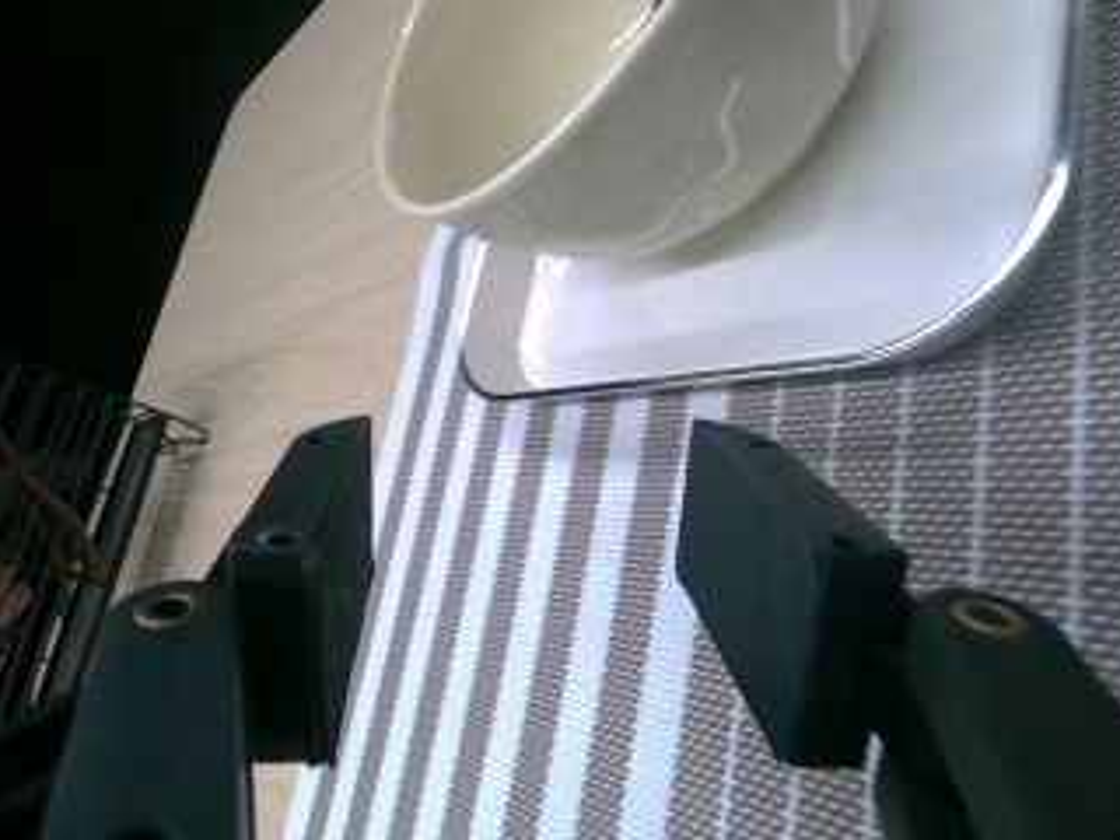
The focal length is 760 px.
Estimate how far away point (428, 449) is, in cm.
26.2
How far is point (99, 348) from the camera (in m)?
1.211
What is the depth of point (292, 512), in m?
0.079
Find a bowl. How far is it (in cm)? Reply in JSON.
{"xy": [596, 120], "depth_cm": 12.7}
